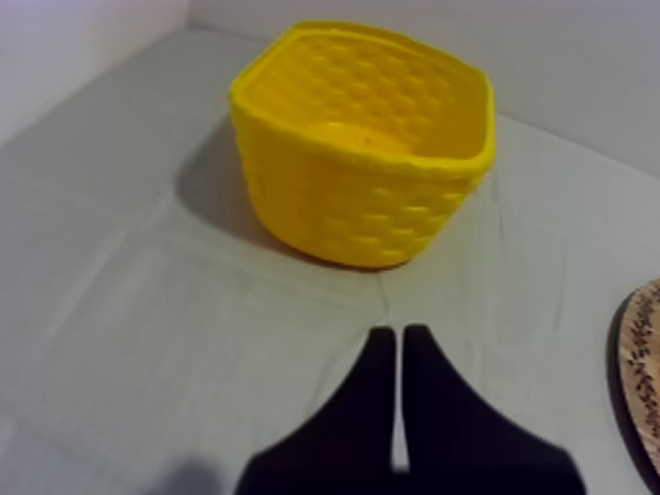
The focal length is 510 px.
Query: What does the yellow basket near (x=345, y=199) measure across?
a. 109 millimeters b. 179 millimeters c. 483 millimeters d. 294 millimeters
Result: b
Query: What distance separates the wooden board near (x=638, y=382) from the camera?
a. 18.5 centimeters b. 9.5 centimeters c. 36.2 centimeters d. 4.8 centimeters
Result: c
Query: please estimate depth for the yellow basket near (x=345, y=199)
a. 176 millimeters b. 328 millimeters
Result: b
